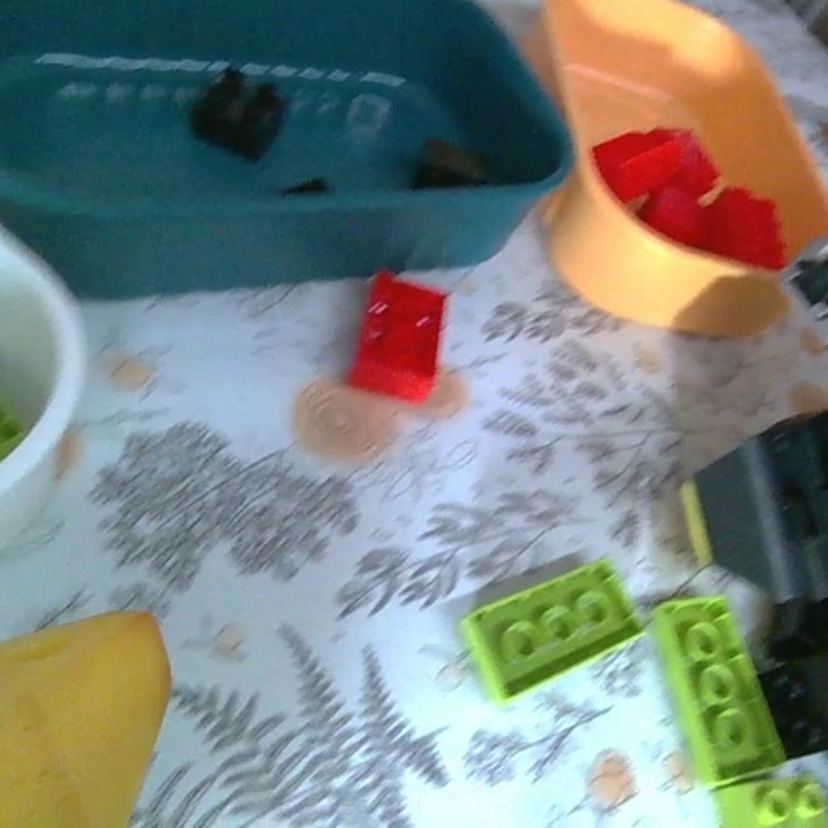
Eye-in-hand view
Cutting a strip off one side of this photo to lose the green lego located at (574, 618) but keep the green brick located at (765, 794), which side should I cut, right or left? -> left
Compared with the spot now at the image centre, does the orange tray located at (633, 60) slip out of the picture earlier or later when the camera turns left? -> earlier
If I add a logo on one half, which half makes it overlap the green brick located at (765, 794), right or left? -> right
If the box drawn around the green lego located at (574, 618) is expanded until it covers the red lego located at (403, 324) too, which vertical edge of the box stays where it was, the left or right one? -> right
